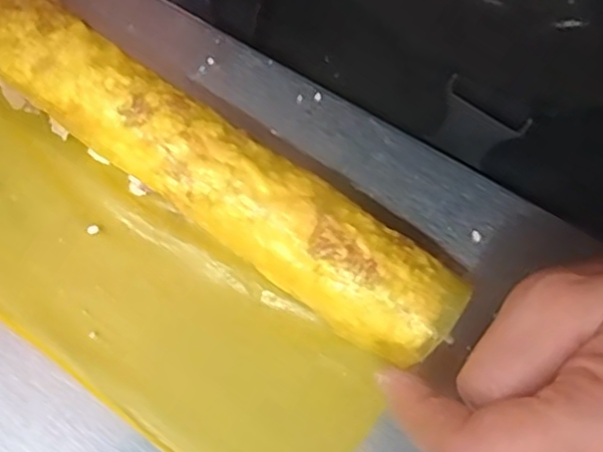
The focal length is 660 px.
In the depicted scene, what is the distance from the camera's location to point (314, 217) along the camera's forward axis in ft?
0.732

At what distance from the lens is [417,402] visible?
191 millimetres

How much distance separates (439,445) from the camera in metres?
0.179

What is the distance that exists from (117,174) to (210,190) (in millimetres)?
50

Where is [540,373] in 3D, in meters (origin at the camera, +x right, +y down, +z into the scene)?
(0.065, 0.041, 0.188)

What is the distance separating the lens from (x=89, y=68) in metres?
0.239

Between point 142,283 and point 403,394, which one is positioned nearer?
point 403,394

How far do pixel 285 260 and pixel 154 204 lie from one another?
59mm

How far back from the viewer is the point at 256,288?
0.240 m

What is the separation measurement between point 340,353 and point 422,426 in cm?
5.4

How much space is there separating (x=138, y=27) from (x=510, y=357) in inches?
8.02

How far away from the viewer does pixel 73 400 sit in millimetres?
216

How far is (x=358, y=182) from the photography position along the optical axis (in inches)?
10.63

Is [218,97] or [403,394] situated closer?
[403,394]

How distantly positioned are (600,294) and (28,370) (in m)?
0.180

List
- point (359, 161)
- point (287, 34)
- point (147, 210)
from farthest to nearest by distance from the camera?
point (287, 34) > point (359, 161) > point (147, 210)

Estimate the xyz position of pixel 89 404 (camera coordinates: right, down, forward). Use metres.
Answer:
(-0.073, 0.062, 0.216)

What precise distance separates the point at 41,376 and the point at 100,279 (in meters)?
0.041

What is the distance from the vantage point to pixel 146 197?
0.818 feet

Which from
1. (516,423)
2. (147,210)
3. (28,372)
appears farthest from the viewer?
(147,210)

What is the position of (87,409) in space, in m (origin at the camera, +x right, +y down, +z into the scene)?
(-0.074, 0.063, 0.215)

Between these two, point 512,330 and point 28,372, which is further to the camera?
point 28,372

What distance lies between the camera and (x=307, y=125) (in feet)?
0.910
